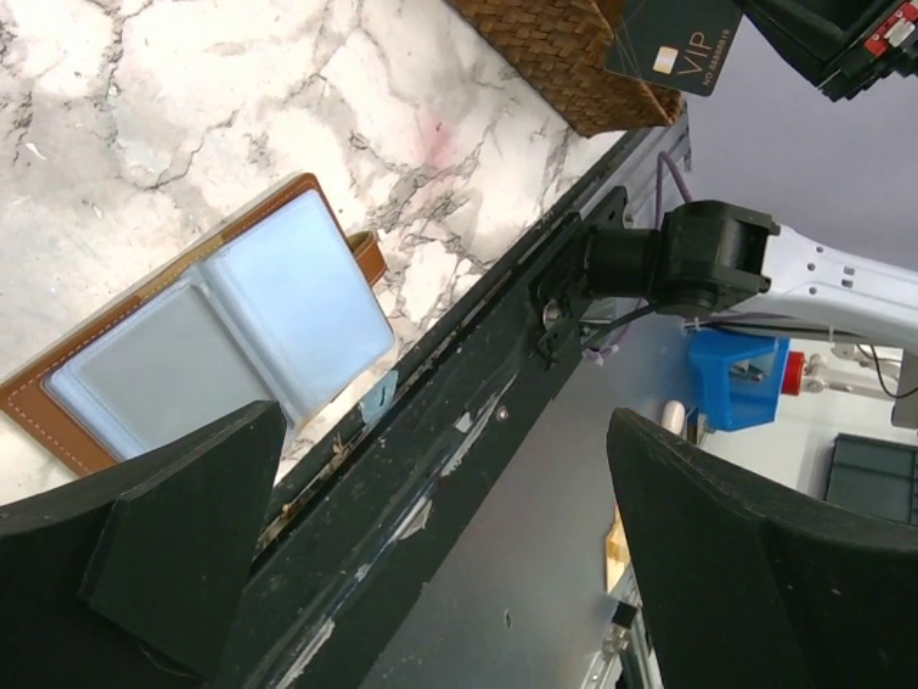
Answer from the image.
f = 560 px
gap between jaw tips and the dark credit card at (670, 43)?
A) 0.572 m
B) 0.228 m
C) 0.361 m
B) 0.228 m
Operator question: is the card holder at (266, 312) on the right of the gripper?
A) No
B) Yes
A) No
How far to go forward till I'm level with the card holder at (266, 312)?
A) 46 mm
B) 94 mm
B) 94 mm
